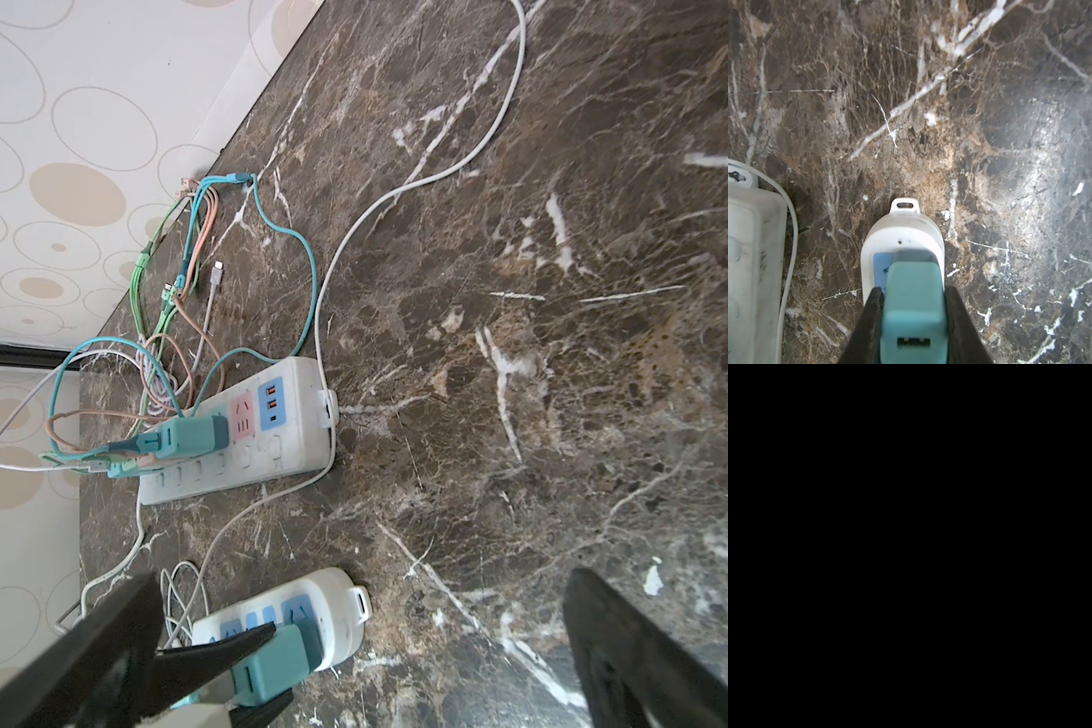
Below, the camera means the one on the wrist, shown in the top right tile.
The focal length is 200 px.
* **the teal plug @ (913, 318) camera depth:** 2.9 in
